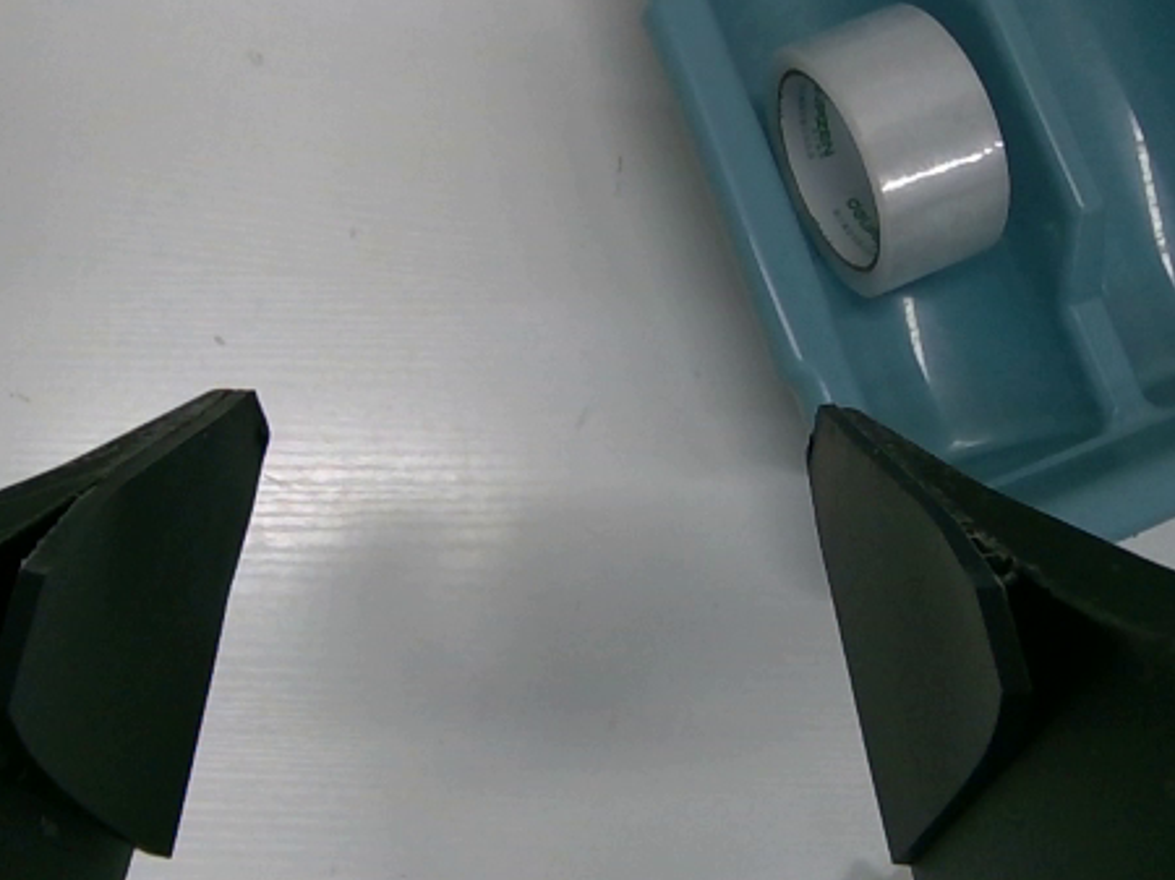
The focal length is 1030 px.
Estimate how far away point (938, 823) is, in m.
0.096
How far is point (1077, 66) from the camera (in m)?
0.459
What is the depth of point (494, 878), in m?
0.359
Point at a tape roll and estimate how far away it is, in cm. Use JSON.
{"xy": [891, 147], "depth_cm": 34.0}
